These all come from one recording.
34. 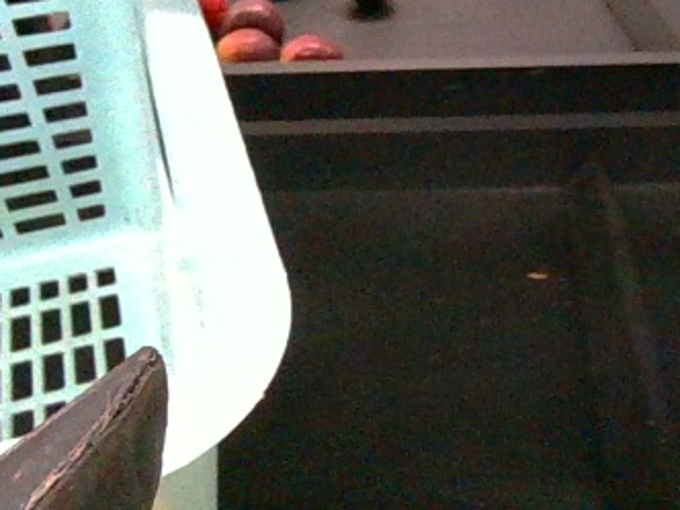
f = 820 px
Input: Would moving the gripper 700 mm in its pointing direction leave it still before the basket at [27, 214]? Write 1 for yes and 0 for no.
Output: 0
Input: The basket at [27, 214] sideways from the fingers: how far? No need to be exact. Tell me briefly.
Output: About 214 mm left, I think.
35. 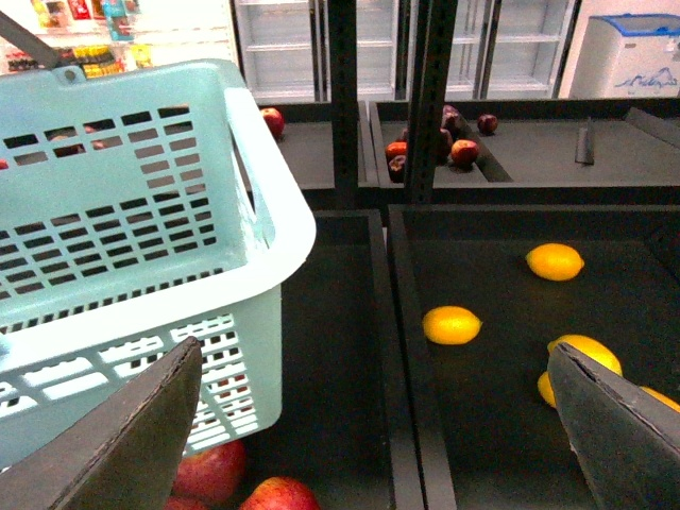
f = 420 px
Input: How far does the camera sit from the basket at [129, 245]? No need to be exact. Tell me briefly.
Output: It's 420 mm away.
